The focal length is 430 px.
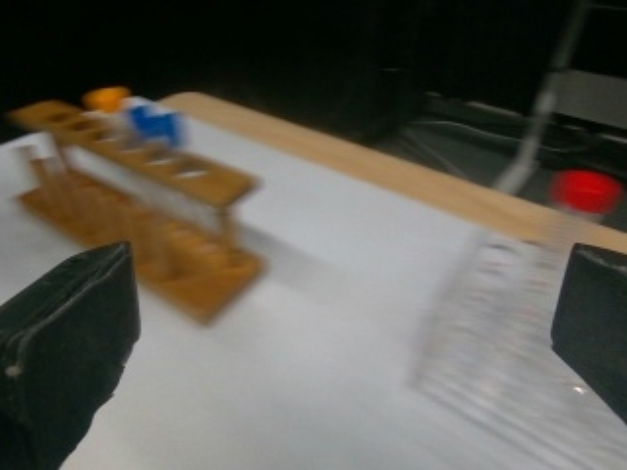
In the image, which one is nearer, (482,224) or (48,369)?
(48,369)

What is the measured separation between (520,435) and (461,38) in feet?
6.865

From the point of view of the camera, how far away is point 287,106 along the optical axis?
5.396 feet

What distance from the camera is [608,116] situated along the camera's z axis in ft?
4.698

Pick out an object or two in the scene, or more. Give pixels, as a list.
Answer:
- clear rack (516, 333)

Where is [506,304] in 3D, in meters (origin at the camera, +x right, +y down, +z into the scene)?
(0.137, 0.050, 0.307)

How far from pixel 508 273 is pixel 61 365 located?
330 millimetres

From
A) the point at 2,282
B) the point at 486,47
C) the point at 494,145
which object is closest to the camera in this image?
the point at 2,282

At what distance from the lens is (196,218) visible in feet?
1.191

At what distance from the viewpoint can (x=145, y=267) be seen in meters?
0.311

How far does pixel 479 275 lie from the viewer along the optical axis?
0.332 metres

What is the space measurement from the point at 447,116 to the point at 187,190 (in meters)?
1.965

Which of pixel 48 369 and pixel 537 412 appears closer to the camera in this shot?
pixel 48 369

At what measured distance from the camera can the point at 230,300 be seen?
0.969 feet

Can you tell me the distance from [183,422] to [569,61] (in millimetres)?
1629

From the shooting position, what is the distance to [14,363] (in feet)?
0.177

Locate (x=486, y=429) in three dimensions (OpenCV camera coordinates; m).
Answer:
(0.095, 0.108, 0.237)

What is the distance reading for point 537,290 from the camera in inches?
12.54
